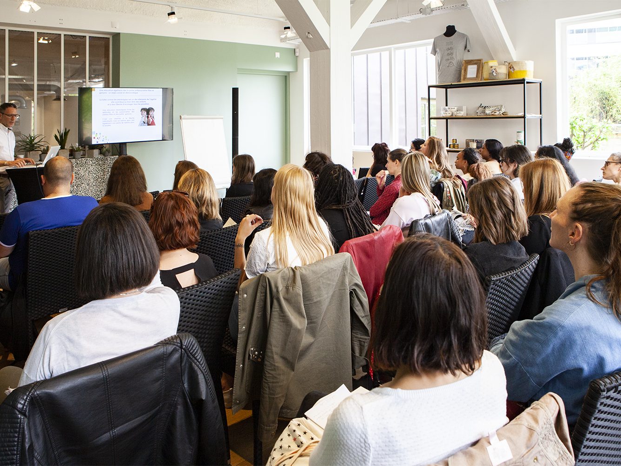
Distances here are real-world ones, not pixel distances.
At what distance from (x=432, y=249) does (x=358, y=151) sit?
30.9ft

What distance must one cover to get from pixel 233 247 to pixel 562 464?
220 cm

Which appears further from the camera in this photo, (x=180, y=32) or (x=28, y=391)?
(x=180, y=32)

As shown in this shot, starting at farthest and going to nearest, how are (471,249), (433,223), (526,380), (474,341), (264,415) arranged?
(433,223), (471,249), (264,415), (526,380), (474,341)

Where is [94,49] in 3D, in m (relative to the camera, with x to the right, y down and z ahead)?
(-3.22, -2.73, 8.53)

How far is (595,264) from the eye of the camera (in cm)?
151

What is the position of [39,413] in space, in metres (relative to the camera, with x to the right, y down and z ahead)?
(-0.53, 0.35, 1.12)

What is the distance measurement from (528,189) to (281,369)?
1637 mm

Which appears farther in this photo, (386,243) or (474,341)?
(386,243)

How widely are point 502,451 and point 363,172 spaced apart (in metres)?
7.20

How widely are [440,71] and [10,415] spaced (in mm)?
7936

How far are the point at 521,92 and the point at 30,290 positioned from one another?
22.0 feet

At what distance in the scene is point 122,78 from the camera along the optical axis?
848 centimetres

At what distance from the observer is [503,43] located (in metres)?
7.41

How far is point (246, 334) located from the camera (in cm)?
198

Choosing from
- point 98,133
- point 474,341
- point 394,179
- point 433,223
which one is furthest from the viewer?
point 98,133

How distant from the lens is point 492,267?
2391 millimetres

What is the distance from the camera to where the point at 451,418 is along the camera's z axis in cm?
104

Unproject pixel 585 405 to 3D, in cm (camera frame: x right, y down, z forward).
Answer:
(55, 34, 114)

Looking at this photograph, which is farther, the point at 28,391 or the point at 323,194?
the point at 323,194

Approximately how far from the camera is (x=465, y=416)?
106 centimetres

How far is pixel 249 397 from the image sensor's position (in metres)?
2.08

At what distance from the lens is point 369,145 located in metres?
10.4
